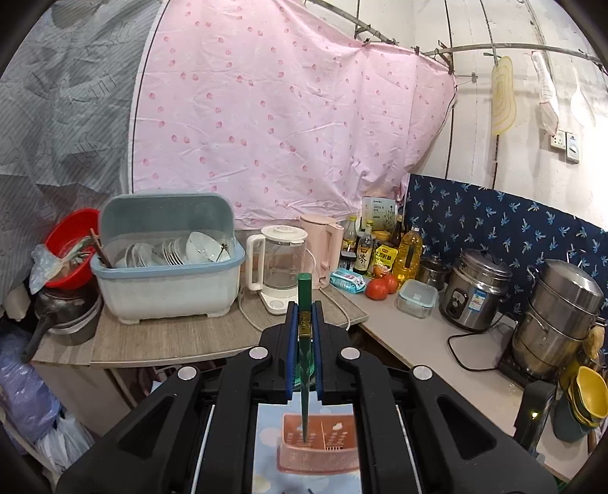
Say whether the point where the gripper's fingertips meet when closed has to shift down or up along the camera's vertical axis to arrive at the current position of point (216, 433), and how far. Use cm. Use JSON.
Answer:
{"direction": "down", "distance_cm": 1.7}

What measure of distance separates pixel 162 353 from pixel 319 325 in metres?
0.50

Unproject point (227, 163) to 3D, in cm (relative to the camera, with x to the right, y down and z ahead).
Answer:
(-24.9, -26.9, 69.3)

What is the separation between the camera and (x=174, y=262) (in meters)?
0.57

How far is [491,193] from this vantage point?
759mm

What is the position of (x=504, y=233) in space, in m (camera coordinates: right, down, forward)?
(0.850, -0.055, 0.722)

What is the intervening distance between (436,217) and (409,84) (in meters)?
0.68

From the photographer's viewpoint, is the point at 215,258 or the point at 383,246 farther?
the point at 383,246

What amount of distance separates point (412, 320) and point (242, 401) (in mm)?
816

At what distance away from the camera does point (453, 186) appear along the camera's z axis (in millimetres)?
934

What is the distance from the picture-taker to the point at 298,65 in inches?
25.97

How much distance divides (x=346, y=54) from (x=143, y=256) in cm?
107.0

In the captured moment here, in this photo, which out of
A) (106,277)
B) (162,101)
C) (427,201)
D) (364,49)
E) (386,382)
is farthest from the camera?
(427,201)

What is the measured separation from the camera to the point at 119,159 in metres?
0.51

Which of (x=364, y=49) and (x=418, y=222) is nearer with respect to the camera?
(x=364, y=49)

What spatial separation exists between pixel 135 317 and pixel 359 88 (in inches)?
46.12

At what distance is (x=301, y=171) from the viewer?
33.23 inches

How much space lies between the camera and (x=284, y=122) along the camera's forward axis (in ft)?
2.40

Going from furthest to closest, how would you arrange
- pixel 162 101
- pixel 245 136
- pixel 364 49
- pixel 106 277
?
1. pixel 364 49
2. pixel 245 136
3. pixel 162 101
4. pixel 106 277

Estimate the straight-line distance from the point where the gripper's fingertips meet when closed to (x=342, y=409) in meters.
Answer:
0.43

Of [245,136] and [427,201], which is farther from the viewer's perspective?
[427,201]

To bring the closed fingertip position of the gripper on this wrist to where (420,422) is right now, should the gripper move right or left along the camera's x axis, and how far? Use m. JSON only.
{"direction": "right", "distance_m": 0.038}

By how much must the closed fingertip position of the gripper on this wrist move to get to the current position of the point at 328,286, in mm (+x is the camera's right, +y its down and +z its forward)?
(87, 111, 721)

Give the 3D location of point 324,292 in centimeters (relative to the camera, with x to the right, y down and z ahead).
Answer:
(7.1, 15.9, 81.6)

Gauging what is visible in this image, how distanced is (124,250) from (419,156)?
1.37 meters

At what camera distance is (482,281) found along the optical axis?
2.025ft

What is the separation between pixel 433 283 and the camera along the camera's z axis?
3.049 ft
